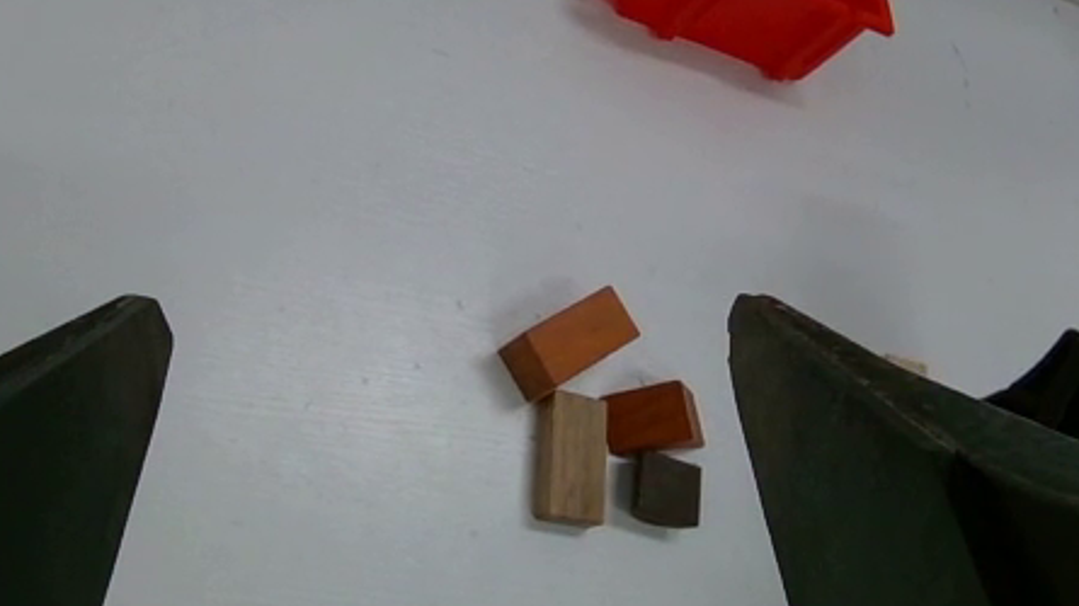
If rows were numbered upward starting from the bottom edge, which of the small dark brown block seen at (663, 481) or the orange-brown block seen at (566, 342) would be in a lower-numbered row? the small dark brown block
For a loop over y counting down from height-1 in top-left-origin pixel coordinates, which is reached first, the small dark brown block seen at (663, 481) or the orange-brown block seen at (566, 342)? the small dark brown block
